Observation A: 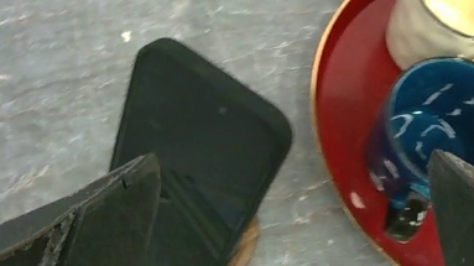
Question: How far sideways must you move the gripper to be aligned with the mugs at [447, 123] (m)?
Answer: Close to 0.112 m to the right.

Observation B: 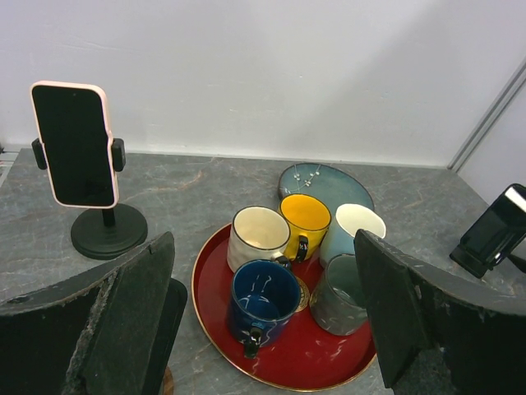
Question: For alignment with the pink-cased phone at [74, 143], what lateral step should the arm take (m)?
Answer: 0.218 m to the left or so.

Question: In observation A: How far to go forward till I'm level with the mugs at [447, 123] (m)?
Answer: 0.139 m from the fingertips.

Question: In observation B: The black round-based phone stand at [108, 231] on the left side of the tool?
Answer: Yes

